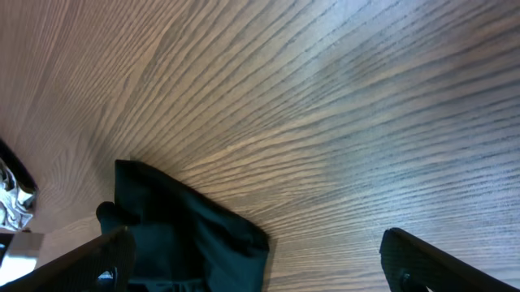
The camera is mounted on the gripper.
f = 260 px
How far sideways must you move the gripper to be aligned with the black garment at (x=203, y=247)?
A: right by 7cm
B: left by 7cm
B
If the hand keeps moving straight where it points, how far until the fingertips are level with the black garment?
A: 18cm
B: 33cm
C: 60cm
A
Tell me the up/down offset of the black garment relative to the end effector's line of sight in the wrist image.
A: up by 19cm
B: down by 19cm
B
